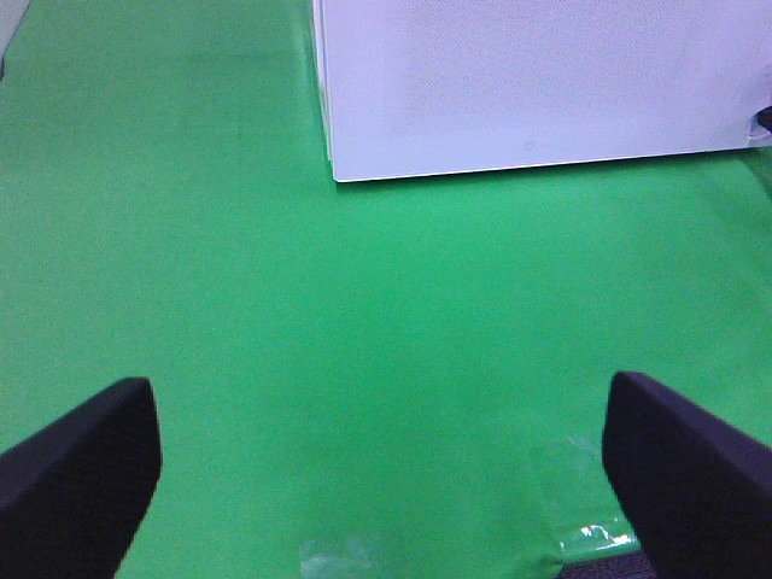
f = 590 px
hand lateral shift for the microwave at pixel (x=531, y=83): 13 cm to the right.
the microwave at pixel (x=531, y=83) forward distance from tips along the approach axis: 41 cm.
